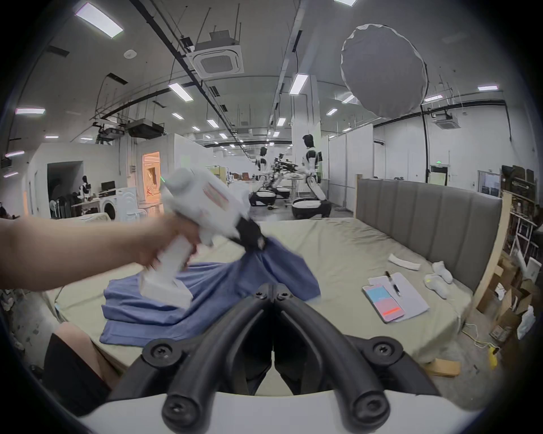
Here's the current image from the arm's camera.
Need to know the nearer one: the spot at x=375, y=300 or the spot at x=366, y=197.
Of the spot at x=366, y=197 and the spot at x=375, y=300, the one nearer the lens is the spot at x=375, y=300.

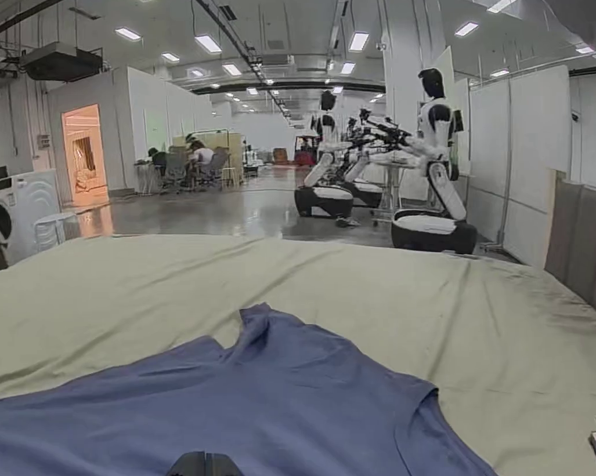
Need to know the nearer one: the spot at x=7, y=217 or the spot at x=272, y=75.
Of the spot at x=272, y=75 and the spot at x=7, y=217, the one nearer the lens is the spot at x=7, y=217.

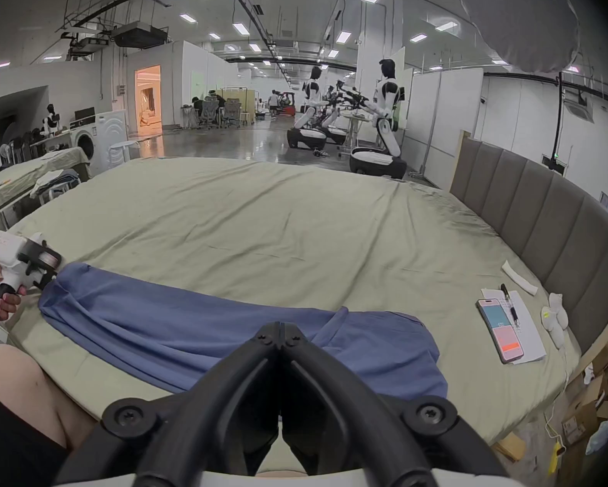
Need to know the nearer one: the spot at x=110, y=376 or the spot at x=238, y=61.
Of the spot at x=238, y=61 and the spot at x=110, y=376, the one nearer the lens is the spot at x=110, y=376.

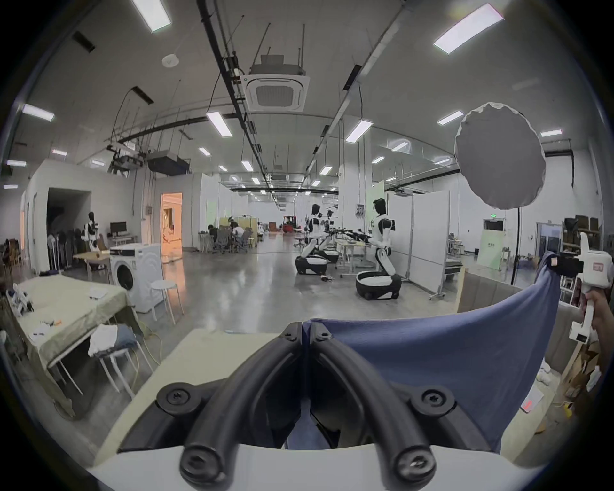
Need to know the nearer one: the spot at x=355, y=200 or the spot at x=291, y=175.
Of the spot at x=291, y=175 and the spot at x=355, y=200, the one nearer the lens is the spot at x=355, y=200.

